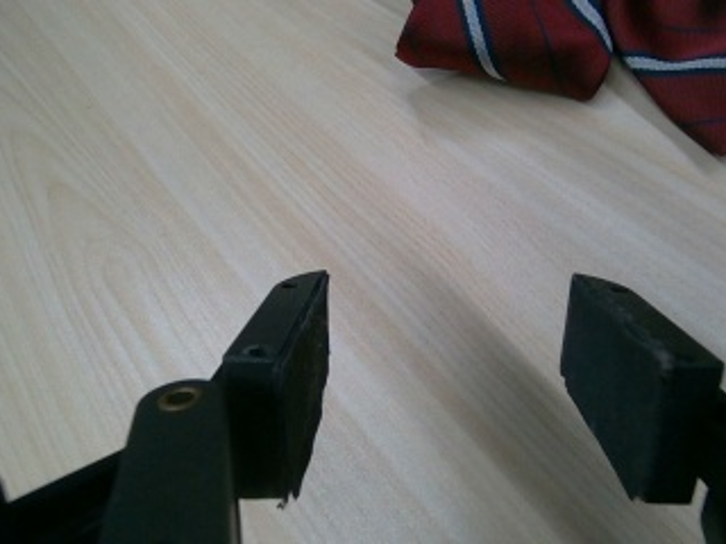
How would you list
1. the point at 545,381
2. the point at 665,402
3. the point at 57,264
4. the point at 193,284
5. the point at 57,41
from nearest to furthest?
the point at 665,402, the point at 545,381, the point at 193,284, the point at 57,264, the point at 57,41

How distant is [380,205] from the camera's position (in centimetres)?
16.6

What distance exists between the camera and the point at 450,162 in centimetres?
16.4

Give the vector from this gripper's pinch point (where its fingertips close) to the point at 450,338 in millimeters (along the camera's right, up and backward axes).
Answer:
(9, -13, -34)

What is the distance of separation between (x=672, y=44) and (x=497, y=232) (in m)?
0.080

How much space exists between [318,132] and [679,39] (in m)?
0.123

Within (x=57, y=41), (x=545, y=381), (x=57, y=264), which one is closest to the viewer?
(x=545, y=381)

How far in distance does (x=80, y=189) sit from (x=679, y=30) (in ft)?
0.745

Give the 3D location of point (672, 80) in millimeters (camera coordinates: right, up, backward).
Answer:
(93, 58, -140)

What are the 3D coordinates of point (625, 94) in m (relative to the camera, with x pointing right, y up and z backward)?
(0.085, 0.058, -0.153)

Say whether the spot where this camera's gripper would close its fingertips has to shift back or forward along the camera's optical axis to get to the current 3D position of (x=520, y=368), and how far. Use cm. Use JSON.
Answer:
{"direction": "forward", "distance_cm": 2.5}

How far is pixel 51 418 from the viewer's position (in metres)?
0.177

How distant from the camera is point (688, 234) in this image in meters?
0.134

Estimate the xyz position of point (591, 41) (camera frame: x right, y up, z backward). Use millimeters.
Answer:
(69, 70, -144)

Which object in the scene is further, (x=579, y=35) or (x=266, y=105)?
(x=266, y=105)

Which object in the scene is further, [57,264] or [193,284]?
[57,264]

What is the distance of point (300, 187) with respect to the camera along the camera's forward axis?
0.178m

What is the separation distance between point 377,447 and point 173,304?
8.8 centimetres

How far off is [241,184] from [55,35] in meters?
0.144

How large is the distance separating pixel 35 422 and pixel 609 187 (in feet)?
0.677

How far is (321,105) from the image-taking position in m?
0.187

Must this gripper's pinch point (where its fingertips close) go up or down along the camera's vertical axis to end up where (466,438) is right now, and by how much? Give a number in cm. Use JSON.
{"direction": "down", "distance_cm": 4.0}

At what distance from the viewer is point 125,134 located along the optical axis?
0.211 m

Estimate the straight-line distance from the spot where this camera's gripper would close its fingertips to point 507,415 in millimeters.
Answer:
47

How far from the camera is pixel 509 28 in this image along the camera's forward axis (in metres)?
0.144

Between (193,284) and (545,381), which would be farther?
(193,284)

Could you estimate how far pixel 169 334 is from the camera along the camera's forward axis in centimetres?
17.4
